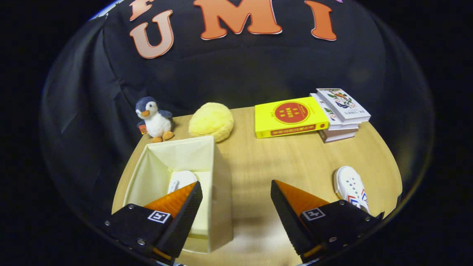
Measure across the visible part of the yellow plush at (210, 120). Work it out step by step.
Real size ≈ 14.5 cm
Edges: (192, 116), (233, 126)
Size in the image = √((233 − 192)² + (126 − 116)²) = 42 px
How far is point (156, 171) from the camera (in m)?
0.320
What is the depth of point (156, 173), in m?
0.320
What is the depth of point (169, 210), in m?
0.080
